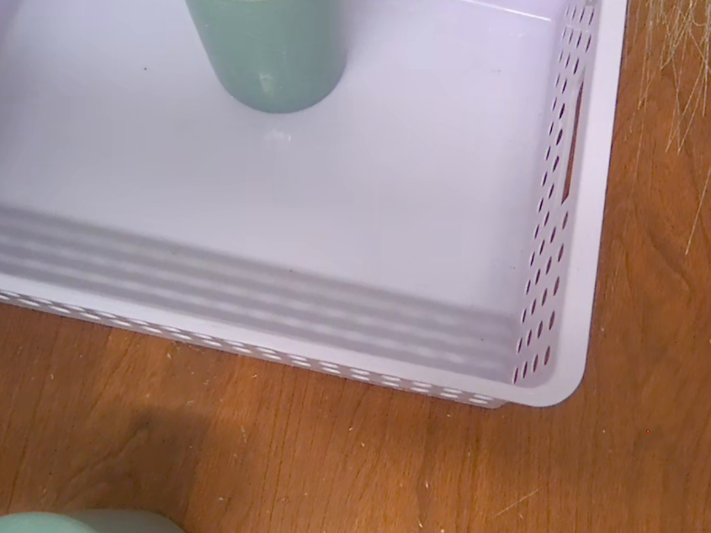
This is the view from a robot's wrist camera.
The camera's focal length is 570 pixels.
What is the true 3D distance from the spot at 379,238 to the spot at 551,283?
The spot at 379,238 and the spot at 551,283 sit about 10.6 centimetres from each other.
Which is nearer to the camera, would you say: the spot at 349,34 or the spot at 119,487?
Measured from the camera, the closer of the spot at 349,34 and the spot at 119,487 is the spot at 119,487.
How far away from the viewer does the spot at 551,283 sit?
From where the picture was taken, the spot at 551,283 is about 24.4 centimetres away.
Checking: how far is the spot at 119,487 from the spot at 538,258?
Measured point to point, the spot at 119,487 and the spot at 538,258 are 23.1 centimetres apart.
If I'm looking through this camera, how far away is the spot at 538,258?
The spot at 538,258 has a depth from the camera of 28.0 centimetres.
